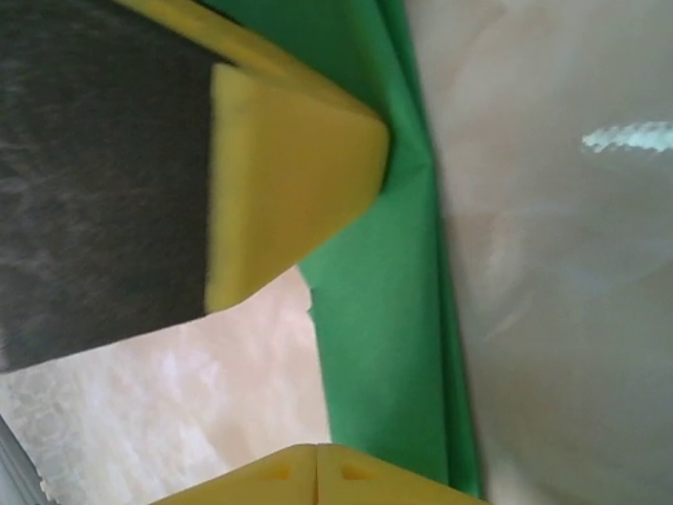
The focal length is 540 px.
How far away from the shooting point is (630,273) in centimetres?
7.1

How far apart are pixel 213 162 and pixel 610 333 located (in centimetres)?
5.7

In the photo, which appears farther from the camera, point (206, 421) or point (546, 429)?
point (206, 421)

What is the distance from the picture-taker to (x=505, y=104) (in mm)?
79

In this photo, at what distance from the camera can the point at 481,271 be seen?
0.286 feet

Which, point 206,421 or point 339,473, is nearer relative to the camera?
point 339,473

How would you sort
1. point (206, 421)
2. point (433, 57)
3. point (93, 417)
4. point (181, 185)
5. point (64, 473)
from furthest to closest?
1. point (64, 473)
2. point (93, 417)
3. point (206, 421)
4. point (433, 57)
5. point (181, 185)

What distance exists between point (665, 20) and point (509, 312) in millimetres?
43

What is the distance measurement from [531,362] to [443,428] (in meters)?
0.02

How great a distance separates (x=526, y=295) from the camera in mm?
82

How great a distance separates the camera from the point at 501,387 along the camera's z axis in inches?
3.48

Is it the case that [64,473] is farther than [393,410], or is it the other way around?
[64,473]

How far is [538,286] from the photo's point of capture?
3.17 inches

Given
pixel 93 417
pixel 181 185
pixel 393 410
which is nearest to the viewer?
pixel 181 185

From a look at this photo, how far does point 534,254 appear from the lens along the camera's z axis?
8.0 cm

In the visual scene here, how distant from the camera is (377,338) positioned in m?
0.11

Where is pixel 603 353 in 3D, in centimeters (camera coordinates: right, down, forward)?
(3.7, 1.4, 7.5)

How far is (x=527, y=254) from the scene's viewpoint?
8.1 centimetres

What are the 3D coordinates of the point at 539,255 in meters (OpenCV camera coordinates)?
(0.029, 0.001, 0.080)

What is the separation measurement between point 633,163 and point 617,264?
0.043 ft

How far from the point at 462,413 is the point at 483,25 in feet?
0.20

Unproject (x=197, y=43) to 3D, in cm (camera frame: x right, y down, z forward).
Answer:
(-1.6, -2.4, 6.1)
